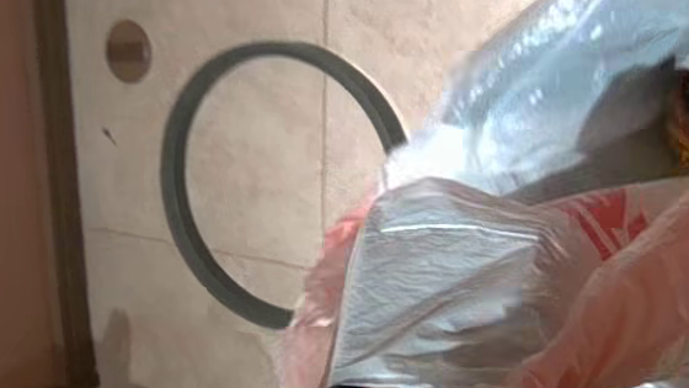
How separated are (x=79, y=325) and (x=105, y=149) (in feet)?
0.680

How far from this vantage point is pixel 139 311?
33.06 inches

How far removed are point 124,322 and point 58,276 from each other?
3.38 inches

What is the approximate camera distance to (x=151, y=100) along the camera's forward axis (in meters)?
0.780

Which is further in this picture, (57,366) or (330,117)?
(57,366)

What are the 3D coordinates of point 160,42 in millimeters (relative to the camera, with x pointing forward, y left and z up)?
(765, 173, 141)

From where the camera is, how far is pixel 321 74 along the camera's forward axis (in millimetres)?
681

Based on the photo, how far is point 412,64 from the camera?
2.094 feet

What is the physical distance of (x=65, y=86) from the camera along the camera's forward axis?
834 mm

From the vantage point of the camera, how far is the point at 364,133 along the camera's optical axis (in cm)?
66.9

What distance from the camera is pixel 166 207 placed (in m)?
0.792

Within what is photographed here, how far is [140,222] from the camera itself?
2.670 feet

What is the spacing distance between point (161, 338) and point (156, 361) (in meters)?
0.030

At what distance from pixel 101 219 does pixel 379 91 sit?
1.174ft

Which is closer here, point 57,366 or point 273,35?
point 273,35

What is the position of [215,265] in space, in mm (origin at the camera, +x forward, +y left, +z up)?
(782, 127, -71)
